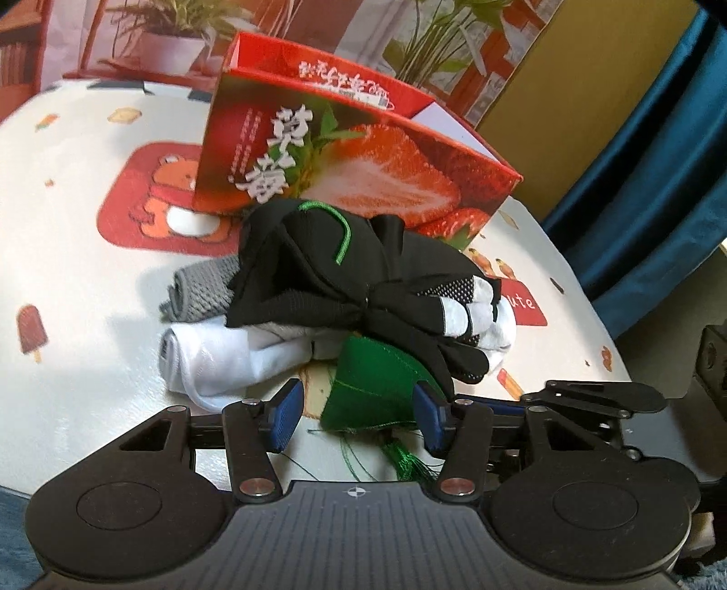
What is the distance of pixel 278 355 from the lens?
0.611 feet

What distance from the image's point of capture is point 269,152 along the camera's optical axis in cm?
23.3

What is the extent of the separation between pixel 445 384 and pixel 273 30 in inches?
26.76

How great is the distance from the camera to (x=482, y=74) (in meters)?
0.613

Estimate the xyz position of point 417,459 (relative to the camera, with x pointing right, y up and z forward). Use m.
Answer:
(0.038, -0.098, 0.199)

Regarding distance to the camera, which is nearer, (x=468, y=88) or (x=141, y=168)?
(x=141, y=168)

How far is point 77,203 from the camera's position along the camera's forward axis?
0.674 feet

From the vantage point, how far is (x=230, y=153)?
22.4 centimetres

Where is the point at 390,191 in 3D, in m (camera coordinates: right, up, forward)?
(0.030, 0.103, 0.294)

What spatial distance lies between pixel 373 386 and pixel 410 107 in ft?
1.416

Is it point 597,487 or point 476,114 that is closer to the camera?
point 597,487

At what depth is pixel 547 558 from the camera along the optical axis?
36mm

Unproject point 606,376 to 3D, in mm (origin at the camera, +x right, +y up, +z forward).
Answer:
(376, -107, 405)

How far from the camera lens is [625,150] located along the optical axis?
1.816 ft

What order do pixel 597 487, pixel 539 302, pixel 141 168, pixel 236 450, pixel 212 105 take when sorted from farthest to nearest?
pixel 539 302, pixel 141 168, pixel 212 105, pixel 236 450, pixel 597 487

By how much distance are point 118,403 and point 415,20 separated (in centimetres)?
76.9

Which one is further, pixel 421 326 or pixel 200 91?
pixel 200 91

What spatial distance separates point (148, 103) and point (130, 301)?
13.92 inches

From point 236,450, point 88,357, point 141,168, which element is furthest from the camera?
point 141,168

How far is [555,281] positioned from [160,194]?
1.909ft

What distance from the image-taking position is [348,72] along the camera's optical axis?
1.239 ft

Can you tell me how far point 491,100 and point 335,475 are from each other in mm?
843

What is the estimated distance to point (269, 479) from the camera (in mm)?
62
